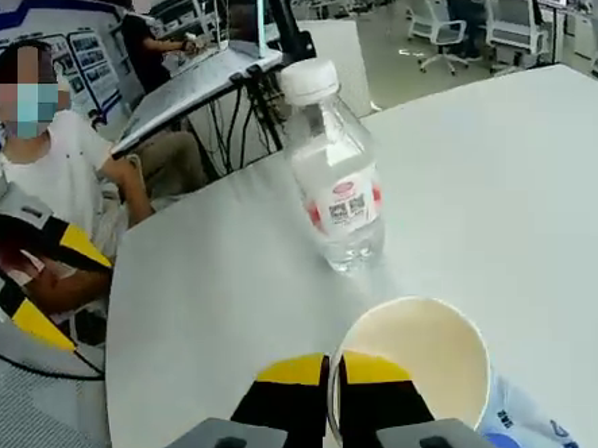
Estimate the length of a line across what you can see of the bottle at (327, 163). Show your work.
Real size ≈ 5.2 cm
Edges: (293, 175), (373, 147)
Size in the image = sqrt((373 - 293)^2 + (175 - 147)^2) = 85 px
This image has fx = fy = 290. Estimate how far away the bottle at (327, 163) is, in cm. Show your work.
Depth = focal length * real size / size in the image = 290 * 5.2 / 85 = 17.7 cm
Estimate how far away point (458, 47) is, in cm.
222.9
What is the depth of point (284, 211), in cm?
33.1
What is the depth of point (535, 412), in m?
0.124
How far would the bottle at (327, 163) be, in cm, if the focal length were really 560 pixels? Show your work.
Depth = focal length * real size / size in the image = 560 * 5.2 / 85 = 34.3 cm
